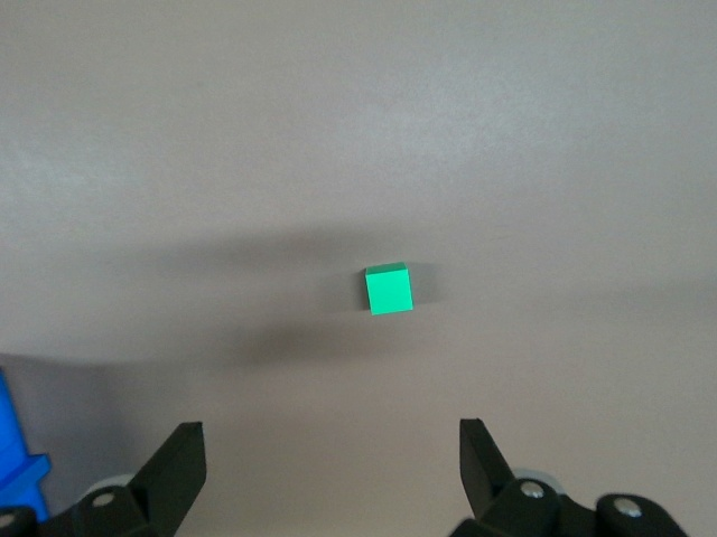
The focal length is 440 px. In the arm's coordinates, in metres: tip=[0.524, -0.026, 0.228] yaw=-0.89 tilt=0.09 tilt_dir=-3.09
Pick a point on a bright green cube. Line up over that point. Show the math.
Bright green cube: at (387, 280)
Going straight down, the gripper lands at: (359, 288)
Gap right in the picture ≈ 0.024 m
Gap up in the picture ≈ 0.014 m
Picture right, in the arm's axes = (cos(yaw), sin(yaw)) = (cos(-0.89), sin(-0.89)) = (0.629, -0.777)
Picture up, in the arm's axes = (-sin(yaw), cos(yaw)) = (0.777, 0.629)
Move = gap right × picture right + gap up × picture up = 0.024 × (0.629, -0.777) + 0.014 × (0.777, 0.629) = (0.026, -0.010) m
Target = tip + move = (0.524, -0.026) + (0.026, -0.010) = (0.550, -0.036) m
Length of the move = √(0.026² + (-0.010)²) = 0.028 m
Lined up before the move (within 0.02 m)? 0.028 ≥ 0.02, so no
